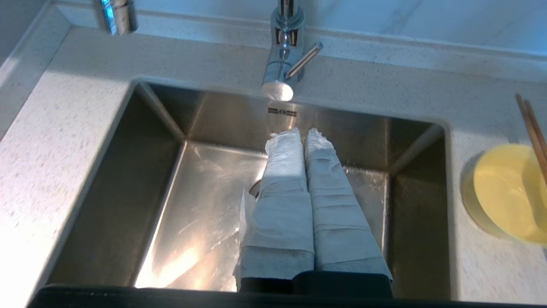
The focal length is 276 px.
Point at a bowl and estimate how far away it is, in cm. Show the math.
Location: (508, 192)
Opposite edges: (503, 144), (503, 237)
Size in pixels = 237 − 144 = 93 px
Physical size ≈ 11.6 cm
Distance from the camera = focal length × physical size ÷ size in pixels = 276 × 11.6 ÷ 93 = 34.4 cm
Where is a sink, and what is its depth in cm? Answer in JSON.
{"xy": [205, 213], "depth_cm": 58.7}
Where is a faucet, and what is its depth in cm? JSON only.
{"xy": [284, 64], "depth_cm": 35.7}
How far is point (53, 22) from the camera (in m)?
0.472
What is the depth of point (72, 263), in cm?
37.2
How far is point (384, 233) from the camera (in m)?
0.550
